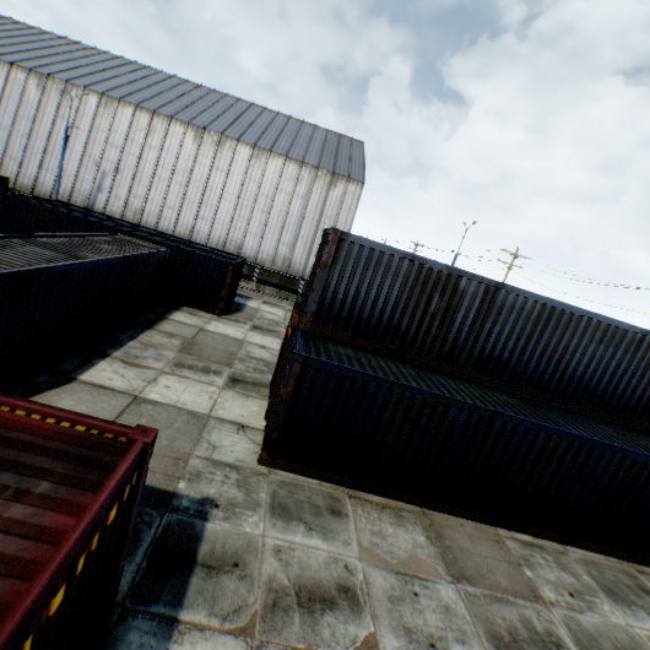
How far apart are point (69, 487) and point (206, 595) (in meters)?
3.77

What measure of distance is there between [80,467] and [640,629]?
1136 centimetres

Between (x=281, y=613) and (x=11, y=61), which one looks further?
(x=11, y=61)

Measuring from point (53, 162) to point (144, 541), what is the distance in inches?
1399

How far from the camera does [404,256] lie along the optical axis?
11.2 metres

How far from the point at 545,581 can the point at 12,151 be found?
42095mm

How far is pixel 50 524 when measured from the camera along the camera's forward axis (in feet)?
9.56

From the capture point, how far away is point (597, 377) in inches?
495

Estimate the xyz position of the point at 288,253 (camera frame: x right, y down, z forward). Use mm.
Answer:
(-3233, -6259, 33945)

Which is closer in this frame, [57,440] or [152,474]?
[57,440]

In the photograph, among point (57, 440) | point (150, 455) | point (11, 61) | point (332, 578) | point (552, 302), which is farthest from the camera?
point (11, 61)

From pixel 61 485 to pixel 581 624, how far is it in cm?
994

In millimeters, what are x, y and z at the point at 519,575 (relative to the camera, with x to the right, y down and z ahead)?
(4252, 5519, 8903)

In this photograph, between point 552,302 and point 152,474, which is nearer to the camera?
point 152,474

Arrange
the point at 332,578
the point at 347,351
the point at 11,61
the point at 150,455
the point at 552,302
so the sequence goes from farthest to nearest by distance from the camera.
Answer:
the point at 11,61 → the point at 552,302 → the point at 347,351 → the point at 332,578 → the point at 150,455

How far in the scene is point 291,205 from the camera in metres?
33.9

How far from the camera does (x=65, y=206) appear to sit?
21.6 metres

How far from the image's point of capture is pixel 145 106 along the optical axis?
32383mm

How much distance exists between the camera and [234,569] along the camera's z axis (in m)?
6.50

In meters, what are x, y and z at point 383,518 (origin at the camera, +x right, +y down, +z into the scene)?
(1.33, 4.48, 9.20)

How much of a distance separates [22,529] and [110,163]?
35998 millimetres

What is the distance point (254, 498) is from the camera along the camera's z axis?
8.32m

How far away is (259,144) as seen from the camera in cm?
3397
